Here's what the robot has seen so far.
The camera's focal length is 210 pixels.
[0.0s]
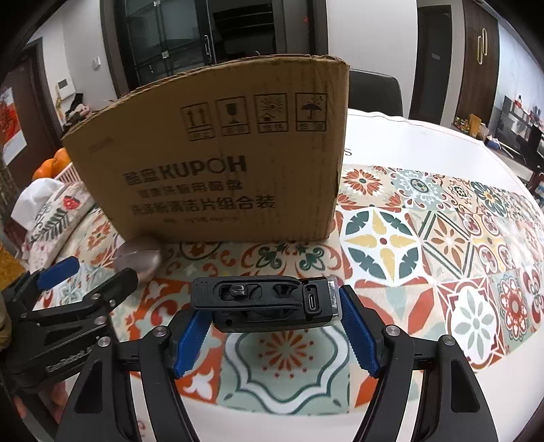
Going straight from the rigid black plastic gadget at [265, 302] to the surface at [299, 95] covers 10 cm.
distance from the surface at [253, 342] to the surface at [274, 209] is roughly 10 cm
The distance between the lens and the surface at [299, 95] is 9 cm.
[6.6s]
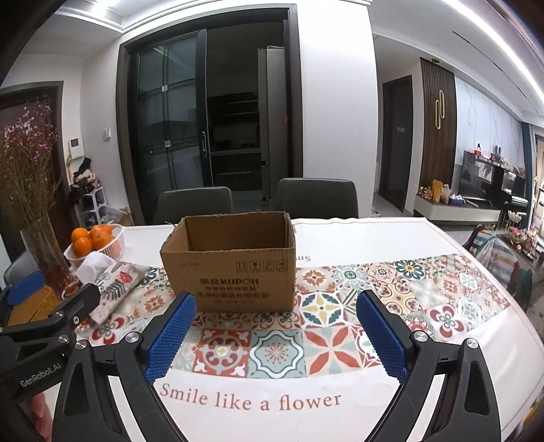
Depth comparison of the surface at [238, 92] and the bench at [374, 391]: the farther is the surface at [238, 92].
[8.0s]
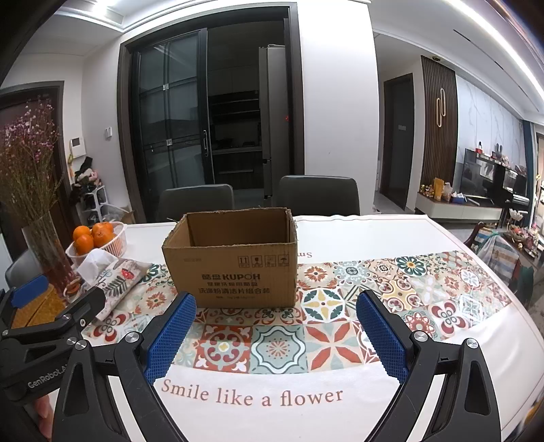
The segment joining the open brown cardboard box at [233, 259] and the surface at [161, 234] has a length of 51 cm.
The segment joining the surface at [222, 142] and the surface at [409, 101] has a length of 313 cm.
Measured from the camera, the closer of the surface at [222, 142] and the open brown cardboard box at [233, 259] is the open brown cardboard box at [233, 259].
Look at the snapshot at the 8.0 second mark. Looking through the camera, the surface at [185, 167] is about 159 cm away.
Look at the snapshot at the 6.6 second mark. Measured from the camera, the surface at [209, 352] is 31 cm away.
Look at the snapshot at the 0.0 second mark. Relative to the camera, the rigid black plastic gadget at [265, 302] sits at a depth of 9 cm.
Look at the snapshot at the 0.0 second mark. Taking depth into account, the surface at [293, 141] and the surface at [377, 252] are 13 cm apart.
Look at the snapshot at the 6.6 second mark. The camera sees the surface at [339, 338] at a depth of 32 cm.
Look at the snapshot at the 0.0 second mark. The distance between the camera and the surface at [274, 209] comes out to 16 cm.
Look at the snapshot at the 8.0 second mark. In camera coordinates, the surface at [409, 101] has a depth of 211 cm.
